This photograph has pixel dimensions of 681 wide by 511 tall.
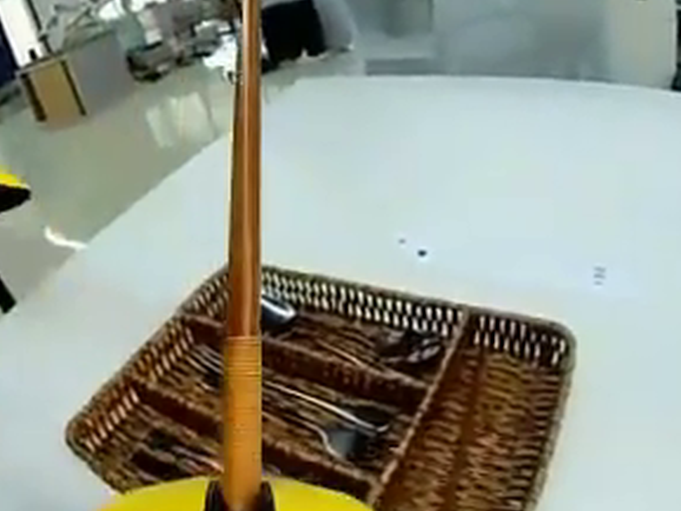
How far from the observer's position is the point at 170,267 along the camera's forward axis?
616mm

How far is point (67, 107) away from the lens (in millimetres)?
4502

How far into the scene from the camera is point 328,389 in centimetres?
41.4

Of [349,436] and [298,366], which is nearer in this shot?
[349,436]

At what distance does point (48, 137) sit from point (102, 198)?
224.2cm

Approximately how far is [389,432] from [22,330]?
0.500 metres

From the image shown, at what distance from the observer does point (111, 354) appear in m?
0.503

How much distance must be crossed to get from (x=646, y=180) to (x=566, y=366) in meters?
0.402

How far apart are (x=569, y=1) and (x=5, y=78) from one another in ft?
21.734

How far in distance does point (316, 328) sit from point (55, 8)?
5960mm

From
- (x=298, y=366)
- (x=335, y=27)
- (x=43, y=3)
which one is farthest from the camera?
(x=43, y=3)

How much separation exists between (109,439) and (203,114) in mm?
3795

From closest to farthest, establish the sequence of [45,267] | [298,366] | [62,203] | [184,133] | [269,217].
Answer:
[298,366] < [269,217] < [45,267] < [62,203] < [184,133]

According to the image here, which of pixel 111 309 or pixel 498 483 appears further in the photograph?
pixel 111 309

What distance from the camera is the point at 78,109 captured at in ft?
14.600

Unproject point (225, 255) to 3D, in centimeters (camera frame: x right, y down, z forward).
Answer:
(-14.5, 0.0, 61.6)

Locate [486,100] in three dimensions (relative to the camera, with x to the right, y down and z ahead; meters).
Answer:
(0.281, -0.283, 0.870)

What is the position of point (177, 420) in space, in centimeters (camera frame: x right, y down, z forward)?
(-13.7, 14.5, 40.1)

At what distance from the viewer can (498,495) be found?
0.313 metres

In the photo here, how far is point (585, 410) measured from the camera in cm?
35.9

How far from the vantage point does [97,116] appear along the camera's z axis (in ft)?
14.752

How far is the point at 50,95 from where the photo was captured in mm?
4489

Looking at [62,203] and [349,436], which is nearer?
[349,436]
